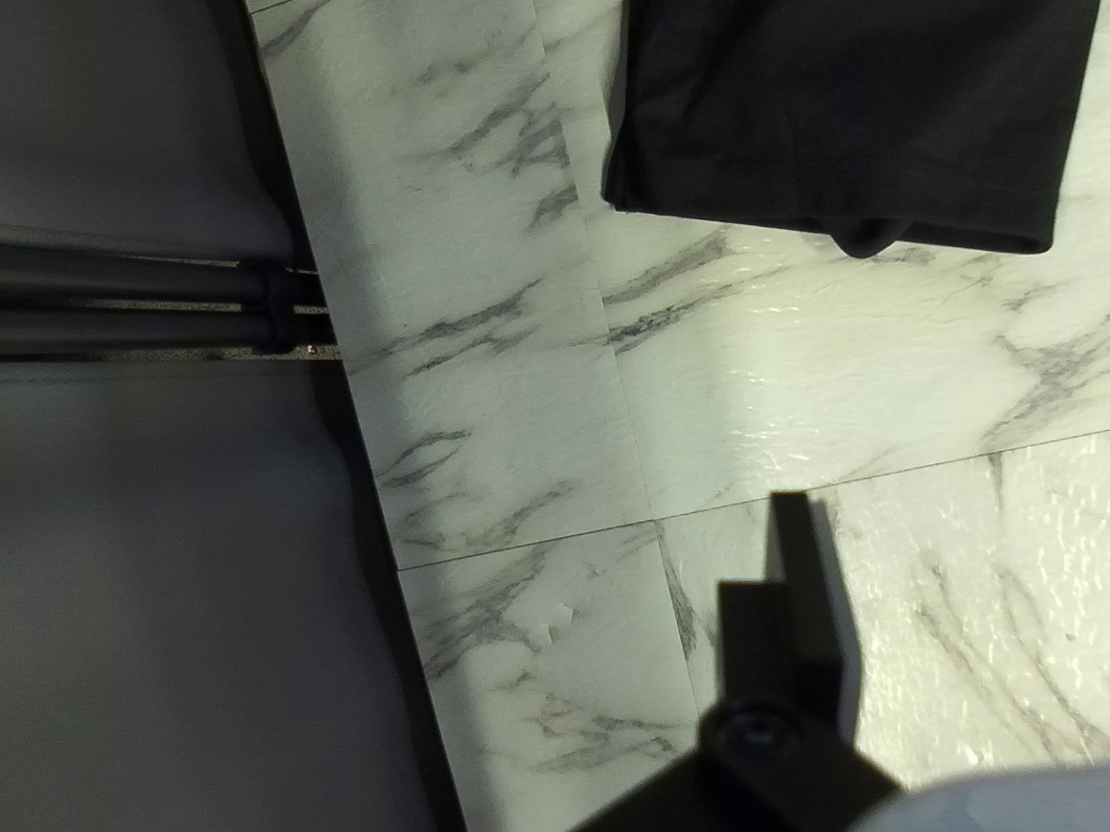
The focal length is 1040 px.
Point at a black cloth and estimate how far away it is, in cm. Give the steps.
Location: (858, 120)
Opposite edges: (619, 128), (1071, 128)
Span in pixels = 1071 - 619 = 452 px
Actual span ~ 21.2 cm
Depth = focal length * actual span / span in pixels = 1040 * 21.2 / 452 = 48.8 cm
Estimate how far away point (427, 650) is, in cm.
59.9
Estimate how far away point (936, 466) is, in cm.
51.6
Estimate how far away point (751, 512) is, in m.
0.542
